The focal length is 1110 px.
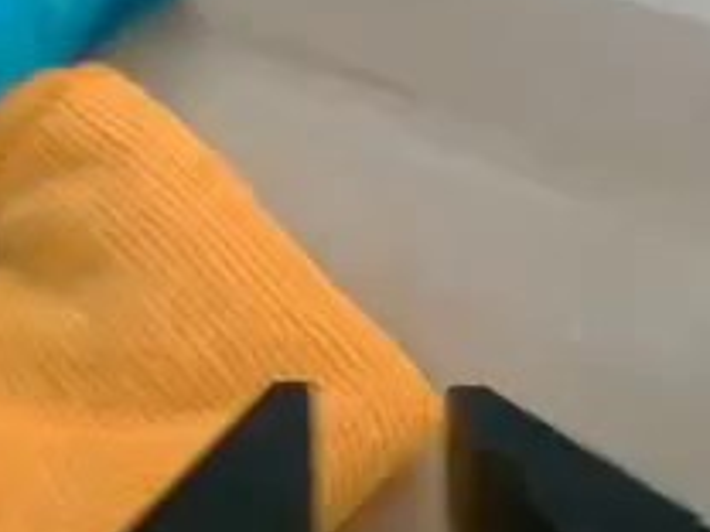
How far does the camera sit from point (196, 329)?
17.2 cm

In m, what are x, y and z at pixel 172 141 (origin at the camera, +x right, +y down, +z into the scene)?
(-0.032, -0.021, 0.189)

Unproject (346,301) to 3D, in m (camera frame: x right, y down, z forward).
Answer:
(-0.002, 0.006, 0.176)

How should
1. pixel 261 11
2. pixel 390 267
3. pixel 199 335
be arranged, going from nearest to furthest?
pixel 199 335 < pixel 390 267 < pixel 261 11

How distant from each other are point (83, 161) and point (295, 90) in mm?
47

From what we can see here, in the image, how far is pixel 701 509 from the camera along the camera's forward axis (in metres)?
0.17

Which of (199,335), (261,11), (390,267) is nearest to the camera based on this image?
(199,335)

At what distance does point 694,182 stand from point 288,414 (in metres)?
0.12

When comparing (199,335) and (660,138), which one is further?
(660,138)

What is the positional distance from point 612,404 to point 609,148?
0.157 ft

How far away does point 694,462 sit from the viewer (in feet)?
0.57

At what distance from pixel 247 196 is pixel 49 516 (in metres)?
0.06

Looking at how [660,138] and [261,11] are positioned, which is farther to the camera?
[261,11]

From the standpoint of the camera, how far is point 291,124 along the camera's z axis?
8.36 inches

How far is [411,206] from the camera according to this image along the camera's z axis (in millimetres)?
201

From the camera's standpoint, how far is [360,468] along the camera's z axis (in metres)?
0.17

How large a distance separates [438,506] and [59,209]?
0.08 m

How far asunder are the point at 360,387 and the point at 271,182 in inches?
2.14

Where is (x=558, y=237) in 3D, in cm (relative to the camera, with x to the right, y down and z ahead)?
(3.5, -0.5, 19.4)

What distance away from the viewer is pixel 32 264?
18.6cm

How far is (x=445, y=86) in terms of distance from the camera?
21.1cm

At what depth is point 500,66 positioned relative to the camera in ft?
0.69

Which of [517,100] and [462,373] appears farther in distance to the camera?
[517,100]
